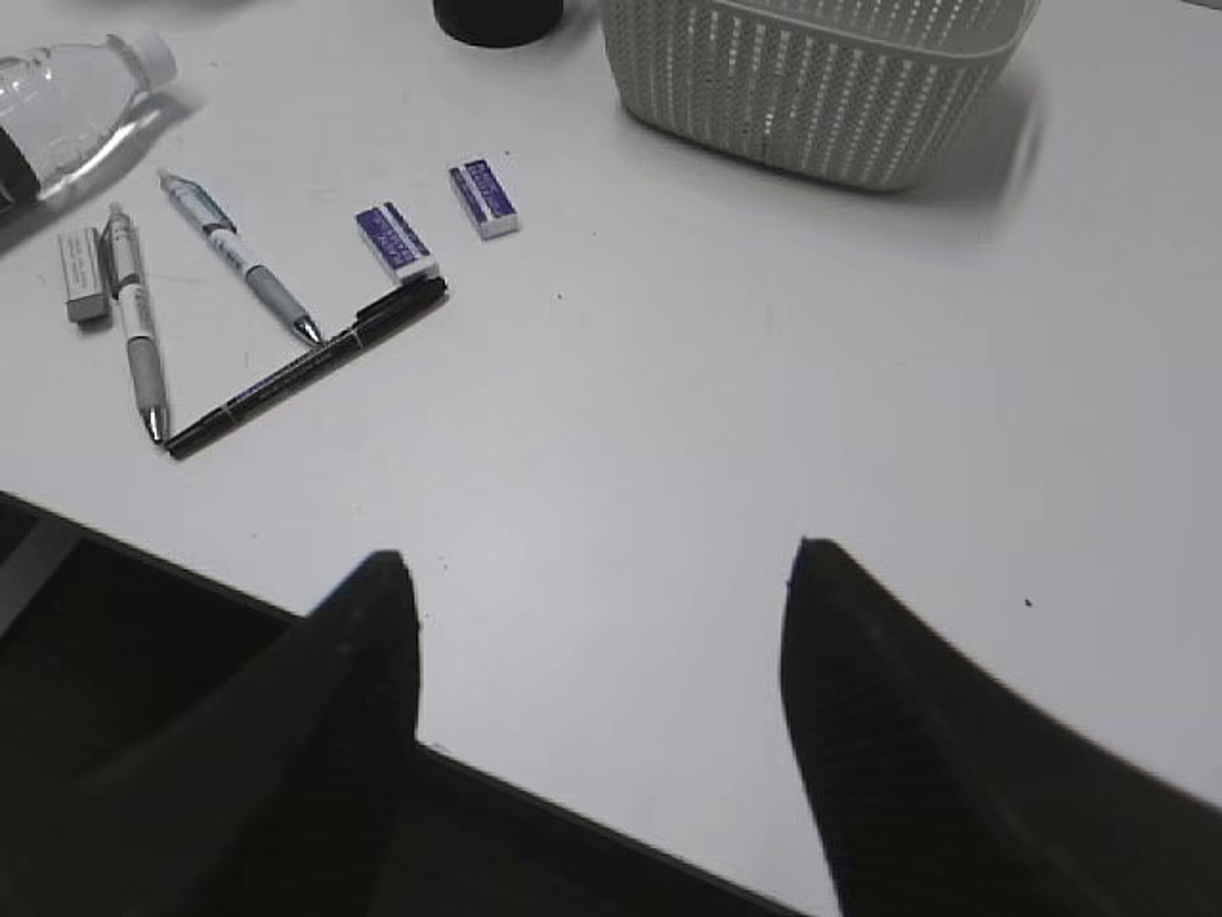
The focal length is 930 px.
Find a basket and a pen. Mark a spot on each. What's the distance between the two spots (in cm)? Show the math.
Basket: pixel (833, 90), depth: about 43.0 cm
Pen: pixel (379, 319), depth: about 41.9 cm
Offset across the image: about 23.1 cm
Depth offset = 43.0 - 41.9 = 1.1 cm
Distance = sqrt(offset across the image^2 + depth offset^2) = sqrt(23.1^2 + 1.1^2) = 23.1 cm
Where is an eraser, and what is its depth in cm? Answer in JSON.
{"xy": [482, 195], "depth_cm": 46.0}
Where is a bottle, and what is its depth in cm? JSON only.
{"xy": [65, 94], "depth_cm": 47.4}
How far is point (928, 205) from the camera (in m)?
0.48
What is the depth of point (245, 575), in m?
0.36
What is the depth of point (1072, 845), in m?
0.06
